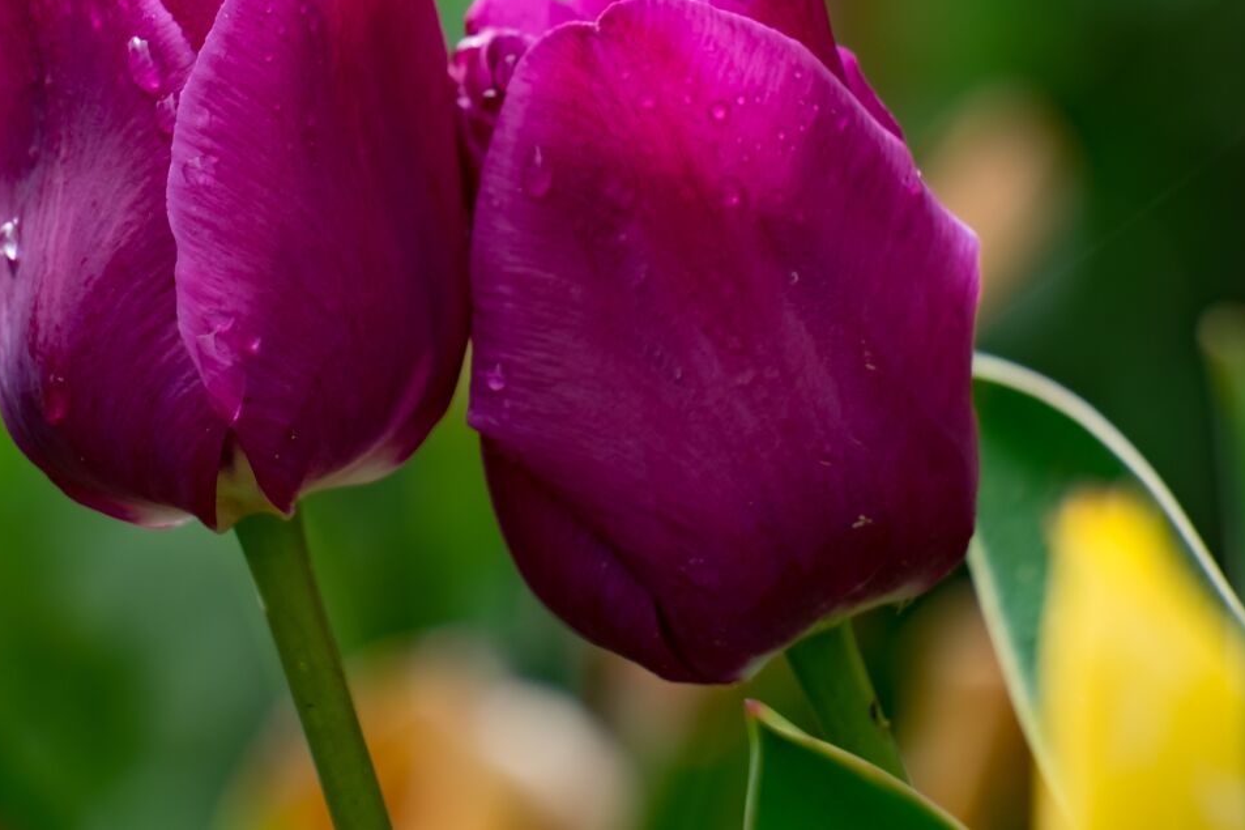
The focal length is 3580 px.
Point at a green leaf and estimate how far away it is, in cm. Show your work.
Location: (1027, 506)
Endpoints: (1043, 377), (1052, 778)
Span in pixels = sqrt((1052 - 1043)^2 + (778 - 377)^2) = 401 px
Real span: about 3.8 cm
Depth = focal length * real span / span in pixels = 3580 * 3.8 / 401 = 33.9 cm
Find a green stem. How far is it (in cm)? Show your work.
Location: (844, 694)
Endpoints: (811, 634), (903, 780)
Span in pixels = sqrt((903 - 811)^2 + (780 - 634)^2) = 173 px
Real span: about 1.4 cm
Depth = focal length * real span / span in pixels = 3580 * 1.4 / 173 = 29.0 cm
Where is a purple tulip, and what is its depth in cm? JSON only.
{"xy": [711, 306], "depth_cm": 27.9}
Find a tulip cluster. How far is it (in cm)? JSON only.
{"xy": [436, 203], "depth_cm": 29.0}
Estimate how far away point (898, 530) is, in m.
0.284
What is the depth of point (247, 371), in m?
0.282
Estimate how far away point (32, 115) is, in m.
0.292
